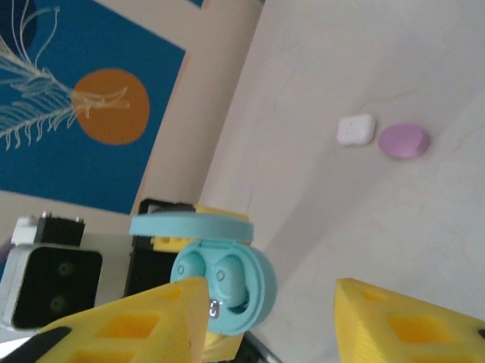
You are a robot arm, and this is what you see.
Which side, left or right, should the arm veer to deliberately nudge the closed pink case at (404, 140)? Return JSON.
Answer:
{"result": "right"}
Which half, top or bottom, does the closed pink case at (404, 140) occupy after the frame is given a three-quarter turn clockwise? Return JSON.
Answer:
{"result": "top"}
